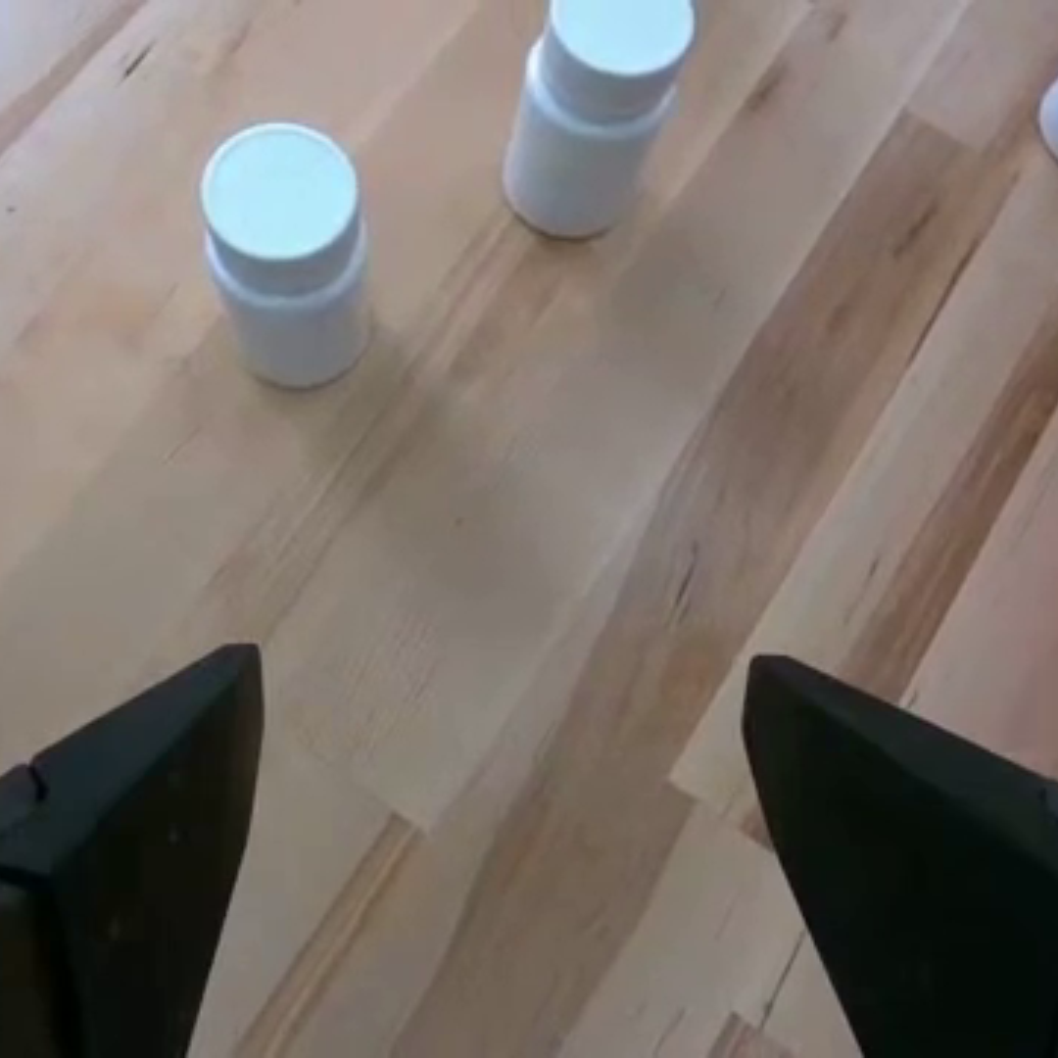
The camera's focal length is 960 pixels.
If every pixel's x is replaced by the image width minus x, which side of the white cap at pixel column 280, row 174 does the white bottle at pixel column 612, row 48 land on, right or left?
Left.
Looking from the camera, on which side of the white bottle at pixel column 612, row 48 would you fail to find the white cap at pixel column 280, row 174, left or right?
Right.
